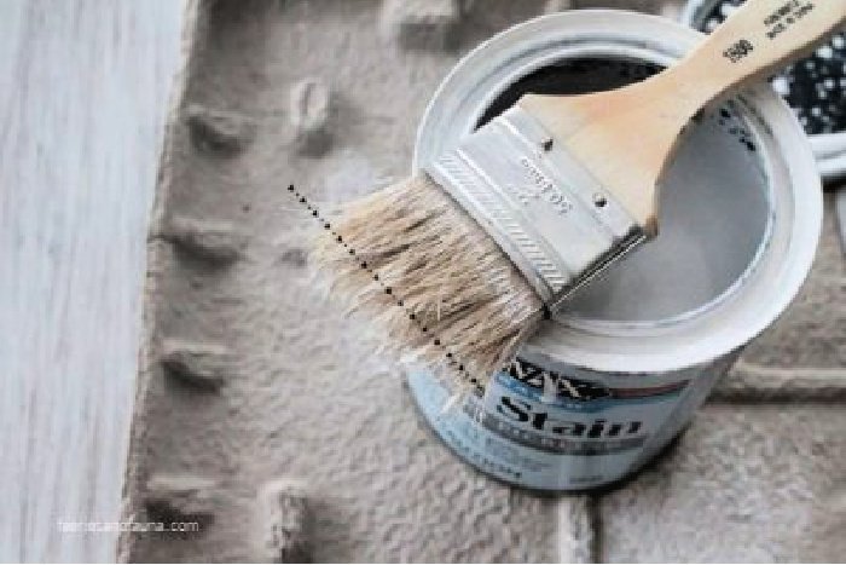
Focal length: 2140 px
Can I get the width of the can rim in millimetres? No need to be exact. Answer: 110 mm
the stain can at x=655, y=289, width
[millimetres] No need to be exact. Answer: 115 mm
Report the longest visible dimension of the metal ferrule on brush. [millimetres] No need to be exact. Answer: 51 mm
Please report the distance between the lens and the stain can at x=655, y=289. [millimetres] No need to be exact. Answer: 626 mm
